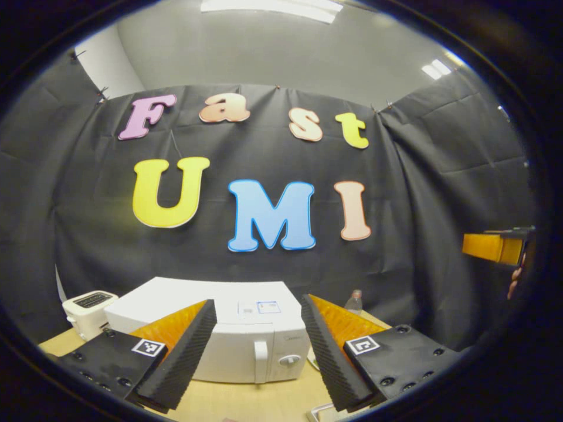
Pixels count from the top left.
In this image, the point at (258, 196) is behind the bottle seen at (353, 302) by roughly 256 mm.
The distance from the camera to the white microwave oven seen at (243, 328) is 277 mm.
Depth-wise, of the point at (141, 102) and the point at (274, 286), the nearer is the point at (274, 286).
The point at (376, 162) sits 964 mm from the camera.
The real-world distance between the white microwave oven seen at (243, 328) and the bottle seen at (353, 302) is approximately 398 mm.
The camera is separated from the point at (221, 149) by 763 mm.
